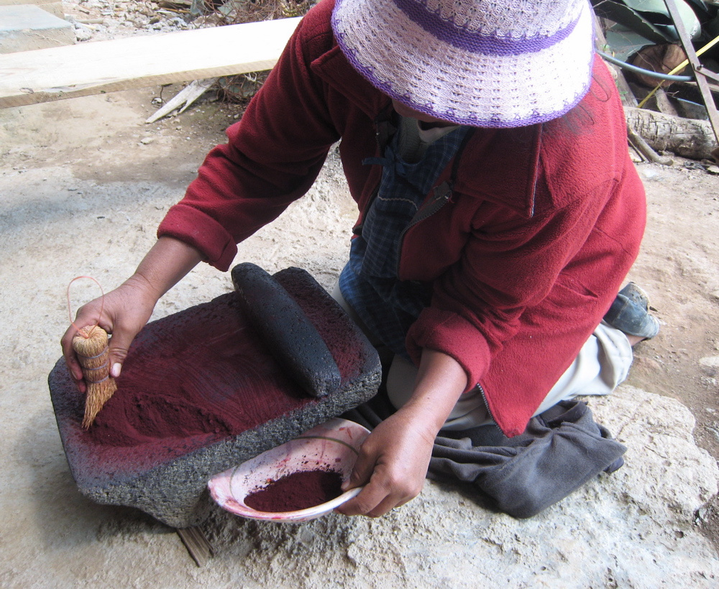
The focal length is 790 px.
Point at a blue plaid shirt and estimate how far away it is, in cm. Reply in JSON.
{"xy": [387, 238], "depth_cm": 95.5}
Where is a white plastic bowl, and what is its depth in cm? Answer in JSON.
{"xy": [290, 461], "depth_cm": 89.2}
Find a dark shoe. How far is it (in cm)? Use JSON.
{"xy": [633, 313], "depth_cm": 113.1}
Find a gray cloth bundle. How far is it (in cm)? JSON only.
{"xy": [521, 456], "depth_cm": 96.5}
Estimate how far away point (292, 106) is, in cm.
90.9
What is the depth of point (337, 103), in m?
0.891
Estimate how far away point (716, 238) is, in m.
1.493
